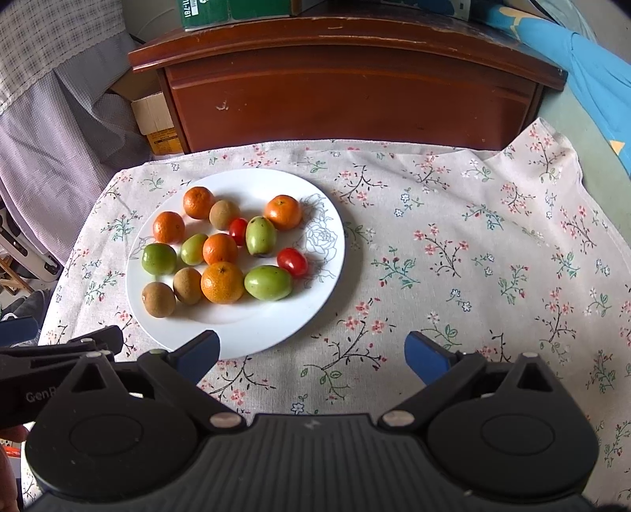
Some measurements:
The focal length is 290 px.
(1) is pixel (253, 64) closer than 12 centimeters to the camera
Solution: Nope.
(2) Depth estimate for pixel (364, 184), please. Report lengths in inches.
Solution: 11.7 inches.
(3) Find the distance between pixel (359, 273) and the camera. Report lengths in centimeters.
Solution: 24.7 centimeters.
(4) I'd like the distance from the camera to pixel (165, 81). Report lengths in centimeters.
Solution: 26.4 centimeters.
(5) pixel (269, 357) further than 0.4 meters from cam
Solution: Nope.
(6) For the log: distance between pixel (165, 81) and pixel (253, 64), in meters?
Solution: 0.112 meters.
